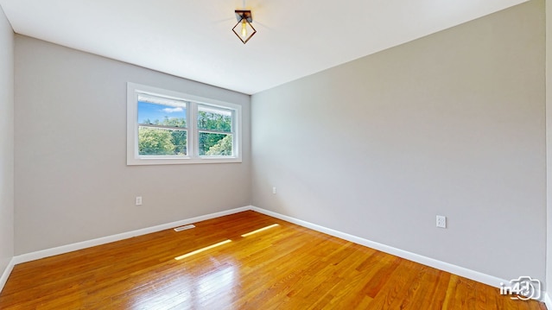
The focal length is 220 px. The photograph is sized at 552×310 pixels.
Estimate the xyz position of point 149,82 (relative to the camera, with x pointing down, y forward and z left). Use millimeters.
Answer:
(-1049, 3136, 1821)

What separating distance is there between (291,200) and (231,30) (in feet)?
8.57

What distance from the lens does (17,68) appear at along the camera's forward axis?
225 cm

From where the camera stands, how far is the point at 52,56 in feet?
7.98

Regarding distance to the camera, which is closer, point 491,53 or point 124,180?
point 491,53

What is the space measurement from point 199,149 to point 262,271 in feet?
7.75

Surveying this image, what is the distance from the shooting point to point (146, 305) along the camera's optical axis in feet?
5.43

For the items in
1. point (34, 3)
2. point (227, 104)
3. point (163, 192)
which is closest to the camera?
point (34, 3)

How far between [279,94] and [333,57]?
1308 mm

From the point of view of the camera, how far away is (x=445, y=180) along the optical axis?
2.15 m

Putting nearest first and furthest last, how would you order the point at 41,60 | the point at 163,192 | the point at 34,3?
the point at 34,3
the point at 41,60
the point at 163,192

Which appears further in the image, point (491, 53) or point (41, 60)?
point (41, 60)

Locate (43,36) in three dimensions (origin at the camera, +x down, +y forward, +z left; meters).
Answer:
(-1.25, 2.30, 2.46)

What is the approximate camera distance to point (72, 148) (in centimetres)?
256

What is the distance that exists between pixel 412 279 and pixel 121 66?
4152 mm

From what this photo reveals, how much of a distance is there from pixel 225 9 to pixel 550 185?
290cm

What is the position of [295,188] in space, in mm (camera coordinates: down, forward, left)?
(559, 3604, -330)

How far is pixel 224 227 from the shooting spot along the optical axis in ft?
11.1

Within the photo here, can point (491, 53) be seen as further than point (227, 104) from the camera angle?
No

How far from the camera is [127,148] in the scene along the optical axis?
2.95m

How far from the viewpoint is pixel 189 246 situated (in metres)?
2.70

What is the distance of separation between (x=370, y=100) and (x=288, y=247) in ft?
6.84

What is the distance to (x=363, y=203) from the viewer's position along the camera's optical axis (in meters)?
2.76
